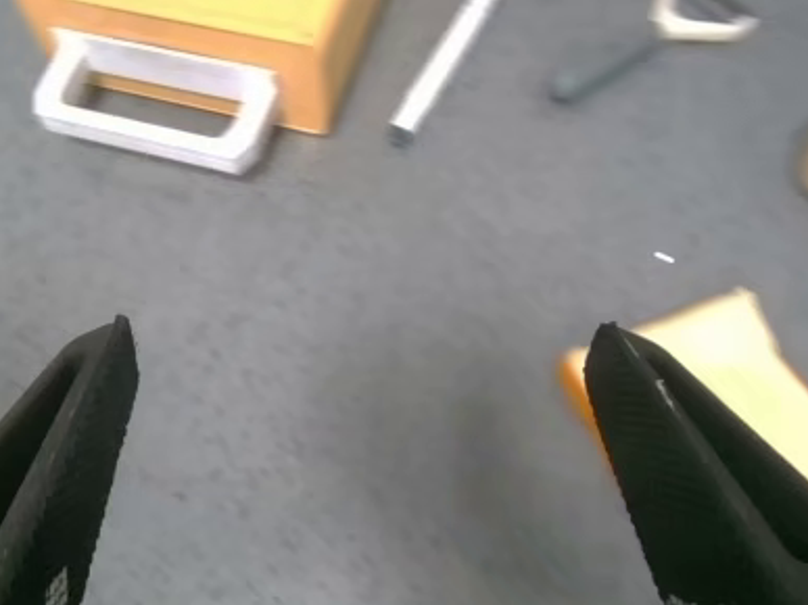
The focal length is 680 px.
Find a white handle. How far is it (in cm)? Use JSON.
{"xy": [88, 55], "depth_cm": 43.1}
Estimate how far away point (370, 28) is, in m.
0.463
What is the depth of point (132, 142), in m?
0.412
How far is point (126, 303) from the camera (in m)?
0.412
